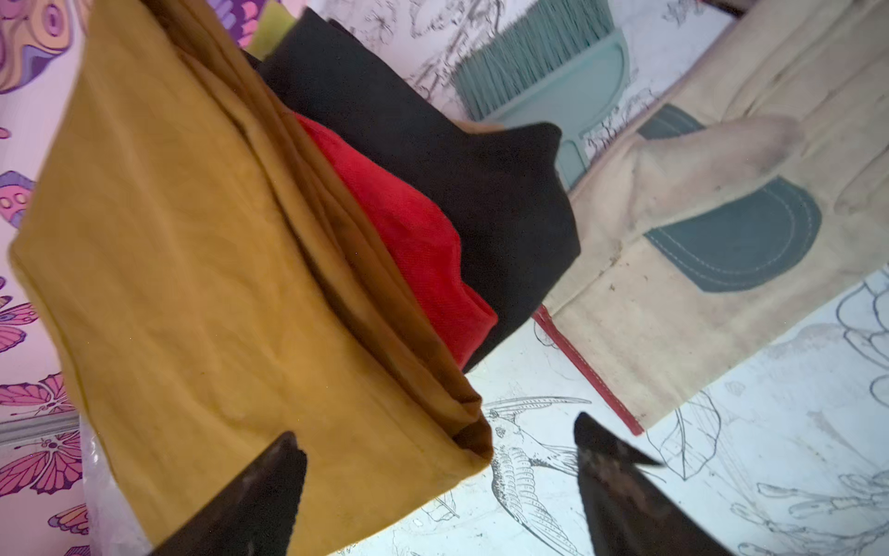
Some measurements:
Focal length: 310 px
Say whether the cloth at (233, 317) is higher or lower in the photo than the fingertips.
higher
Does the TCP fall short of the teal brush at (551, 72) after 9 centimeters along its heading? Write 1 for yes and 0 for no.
1
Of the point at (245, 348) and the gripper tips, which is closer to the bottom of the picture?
the gripper tips
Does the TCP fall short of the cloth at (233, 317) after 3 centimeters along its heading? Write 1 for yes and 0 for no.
1
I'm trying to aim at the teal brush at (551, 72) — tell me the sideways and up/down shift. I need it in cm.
8.7 to the right, 10.9 up
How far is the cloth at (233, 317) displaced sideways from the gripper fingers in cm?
10.5 to the left
